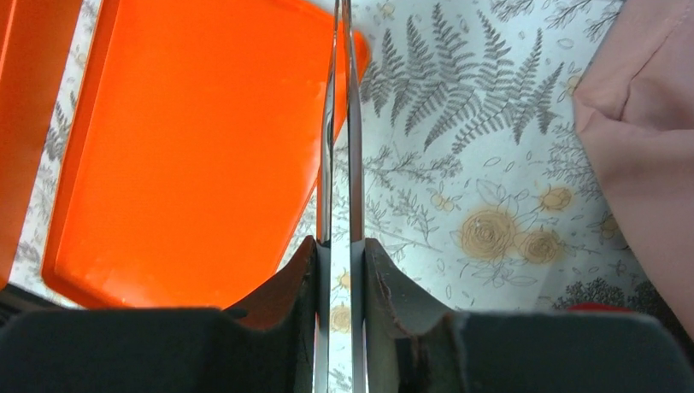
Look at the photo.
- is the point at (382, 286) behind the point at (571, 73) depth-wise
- No
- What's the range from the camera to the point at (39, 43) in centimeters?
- 27.2 cm
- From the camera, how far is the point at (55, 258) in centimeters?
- 35.1 cm
